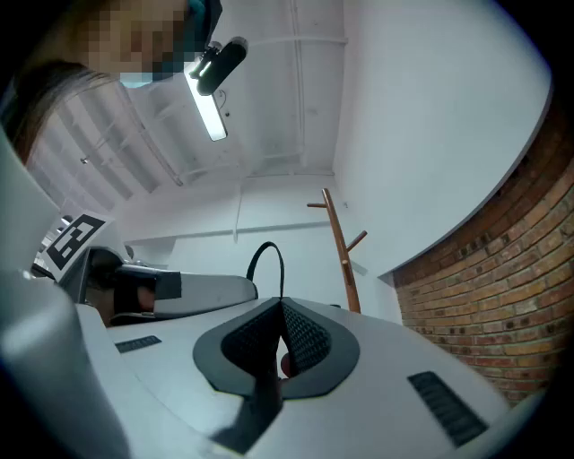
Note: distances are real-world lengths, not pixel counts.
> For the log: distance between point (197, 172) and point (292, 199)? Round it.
That's roughly 1.9 m.
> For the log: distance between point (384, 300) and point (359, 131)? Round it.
That's roughly 1.6 m.
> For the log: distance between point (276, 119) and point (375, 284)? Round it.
That's roughly 2.2 m.
